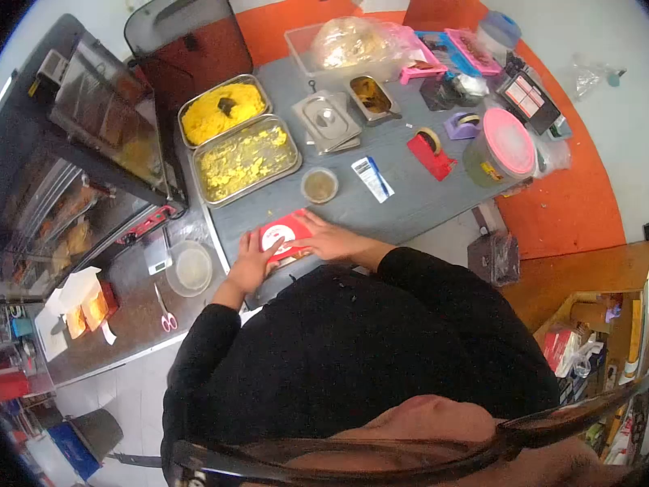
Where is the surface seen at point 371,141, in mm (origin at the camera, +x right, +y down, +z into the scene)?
(146, -321, 728)

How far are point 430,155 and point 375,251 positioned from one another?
1.199 feet

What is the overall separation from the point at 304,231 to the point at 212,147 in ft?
1.322

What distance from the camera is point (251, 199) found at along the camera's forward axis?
0.696 metres

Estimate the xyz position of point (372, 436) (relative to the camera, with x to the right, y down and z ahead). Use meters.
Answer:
(0.019, 0.080, 0.079)

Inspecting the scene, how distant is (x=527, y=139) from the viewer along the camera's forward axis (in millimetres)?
545

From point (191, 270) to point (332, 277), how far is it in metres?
0.453

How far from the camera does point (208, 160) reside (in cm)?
68.5

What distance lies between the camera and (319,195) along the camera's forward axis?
0.616m

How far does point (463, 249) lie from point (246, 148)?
57.46 inches

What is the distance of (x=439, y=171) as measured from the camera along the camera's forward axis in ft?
2.330

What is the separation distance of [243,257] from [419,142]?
58.3 cm

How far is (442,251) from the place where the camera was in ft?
4.829

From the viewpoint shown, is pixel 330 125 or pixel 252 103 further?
pixel 252 103

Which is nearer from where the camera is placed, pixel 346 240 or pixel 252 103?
pixel 346 240

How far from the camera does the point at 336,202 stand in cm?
68.4

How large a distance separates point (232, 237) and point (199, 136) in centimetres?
33.7

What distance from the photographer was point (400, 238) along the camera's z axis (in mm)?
705

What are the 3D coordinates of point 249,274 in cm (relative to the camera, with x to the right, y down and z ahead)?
(-16.7, 6.8, 53.5)

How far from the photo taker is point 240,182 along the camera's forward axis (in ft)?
2.246
